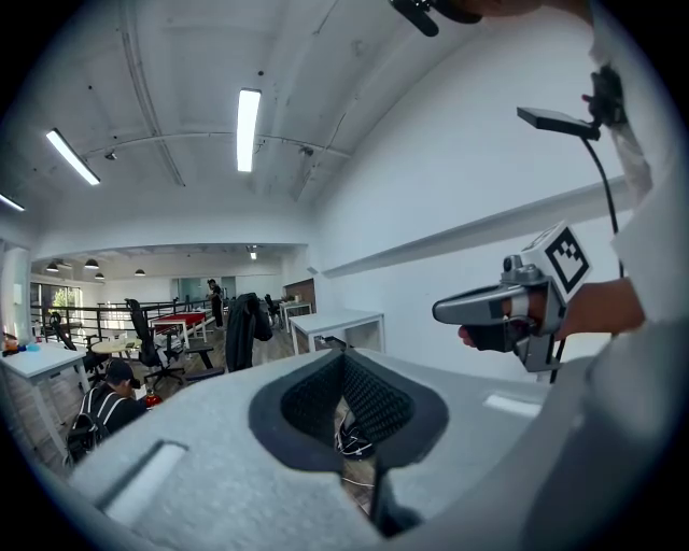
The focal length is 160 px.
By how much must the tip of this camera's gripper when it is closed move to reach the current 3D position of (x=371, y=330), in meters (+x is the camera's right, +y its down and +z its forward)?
(0.391, 0.759, 2.039)

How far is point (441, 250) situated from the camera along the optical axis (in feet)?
4.172

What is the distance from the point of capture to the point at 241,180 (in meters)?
2.699

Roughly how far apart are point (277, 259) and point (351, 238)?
12.552ft

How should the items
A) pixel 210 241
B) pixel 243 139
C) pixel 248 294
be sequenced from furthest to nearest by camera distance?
pixel 210 241 → pixel 243 139 → pixel 248 294

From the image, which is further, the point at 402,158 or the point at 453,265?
the point at 402,158

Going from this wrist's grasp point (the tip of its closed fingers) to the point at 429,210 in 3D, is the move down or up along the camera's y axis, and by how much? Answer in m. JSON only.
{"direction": "up", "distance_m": 0.571}

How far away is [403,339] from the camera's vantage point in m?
1.702

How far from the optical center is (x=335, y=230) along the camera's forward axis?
2.653 metres

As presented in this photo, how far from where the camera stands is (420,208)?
51.02 inches

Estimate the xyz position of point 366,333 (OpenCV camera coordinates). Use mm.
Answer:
(341, 885, 2259)

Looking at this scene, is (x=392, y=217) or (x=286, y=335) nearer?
(x=392, y=217)

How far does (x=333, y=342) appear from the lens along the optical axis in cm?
305.5

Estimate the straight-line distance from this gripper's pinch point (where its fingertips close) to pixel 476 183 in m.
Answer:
1.377

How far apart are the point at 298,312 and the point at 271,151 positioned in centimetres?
417.6

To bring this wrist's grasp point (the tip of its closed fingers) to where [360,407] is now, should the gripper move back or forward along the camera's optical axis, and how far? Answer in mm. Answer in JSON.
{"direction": "back", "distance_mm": 27}

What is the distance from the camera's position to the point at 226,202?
8.666ft

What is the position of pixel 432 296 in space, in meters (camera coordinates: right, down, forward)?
(0.822, 0.226, 1.382)

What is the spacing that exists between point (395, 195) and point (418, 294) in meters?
1.020

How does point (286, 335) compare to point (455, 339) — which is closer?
point (455, 339)

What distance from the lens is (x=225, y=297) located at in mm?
4481

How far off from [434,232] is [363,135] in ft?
5.538

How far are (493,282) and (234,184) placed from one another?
13.682 feet

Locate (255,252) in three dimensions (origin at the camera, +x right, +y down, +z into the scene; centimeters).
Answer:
(-285.9, -64.7, 495.2)

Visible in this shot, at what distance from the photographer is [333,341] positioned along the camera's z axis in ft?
10.232

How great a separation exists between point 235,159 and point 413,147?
9.124 feet

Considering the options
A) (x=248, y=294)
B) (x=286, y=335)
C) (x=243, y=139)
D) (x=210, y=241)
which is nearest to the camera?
(x=248, y=294)
